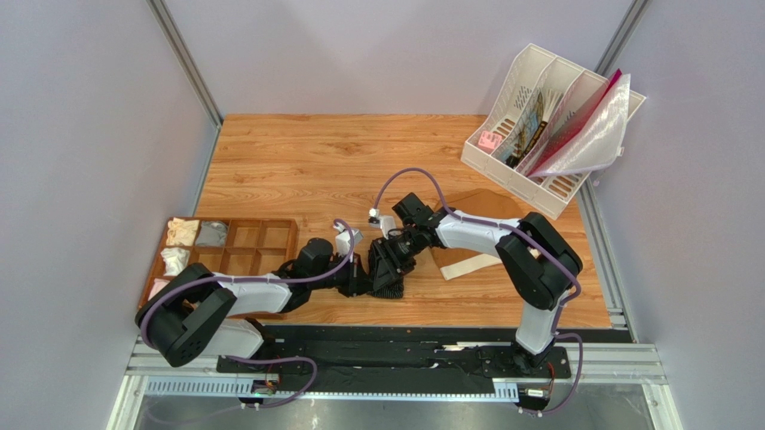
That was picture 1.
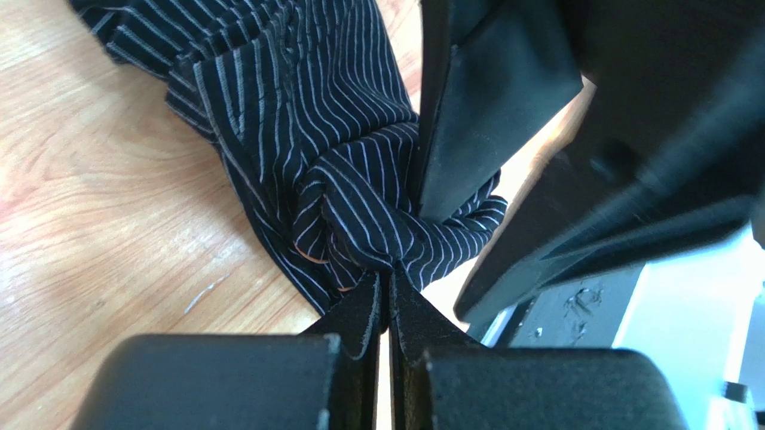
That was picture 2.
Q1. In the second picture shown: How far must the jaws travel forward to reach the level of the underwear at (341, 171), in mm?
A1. 10 mm

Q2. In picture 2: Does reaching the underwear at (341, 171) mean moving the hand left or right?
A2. Left

